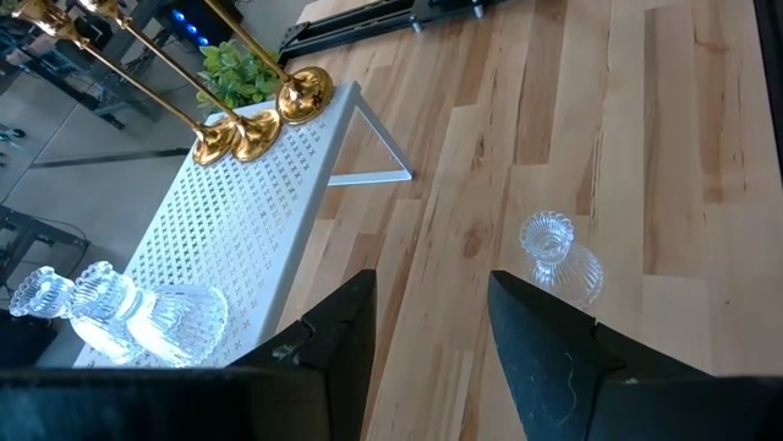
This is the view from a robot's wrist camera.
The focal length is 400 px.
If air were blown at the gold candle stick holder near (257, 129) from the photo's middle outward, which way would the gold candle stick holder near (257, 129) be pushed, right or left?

left

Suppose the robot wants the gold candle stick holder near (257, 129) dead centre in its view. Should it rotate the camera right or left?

left

